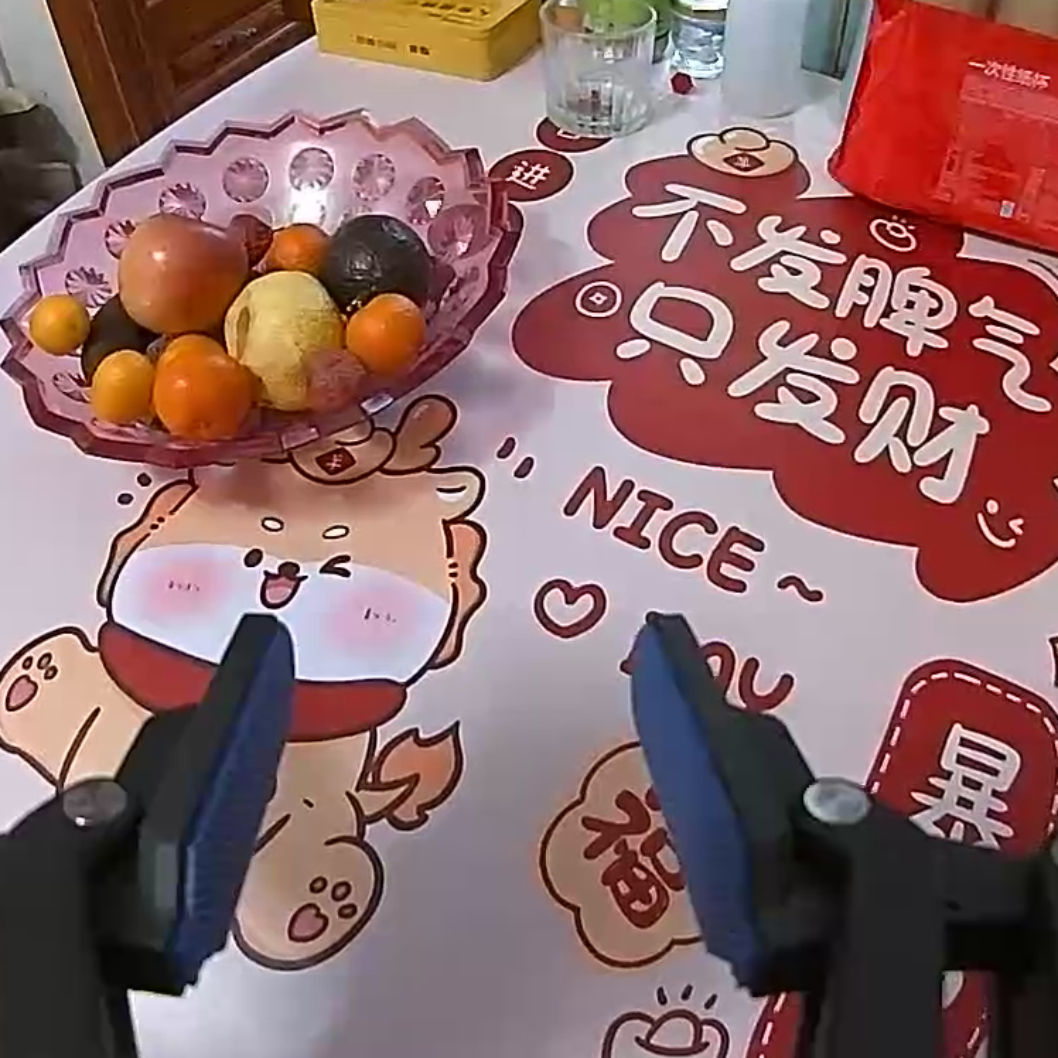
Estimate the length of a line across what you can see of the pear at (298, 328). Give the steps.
True size: about 5.1 cm
Endpoints: (247, 368), (332, 302)
Size in the image = sqrt((332 - 247)^2 + (368 - 302)^2) = 108 px
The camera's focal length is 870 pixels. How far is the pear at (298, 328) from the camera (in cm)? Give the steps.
Depth = focal length * true size / size in the image = 870 * 5.1 / 108 = 41.1 cm
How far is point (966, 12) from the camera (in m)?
0.407
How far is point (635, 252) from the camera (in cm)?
51.1
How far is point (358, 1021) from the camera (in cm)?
25.7
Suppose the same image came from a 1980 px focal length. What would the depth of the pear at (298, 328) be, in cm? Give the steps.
Depth = focal length * true size / size in the image = 1980 * 5.1 / 108 = 93.5 cm
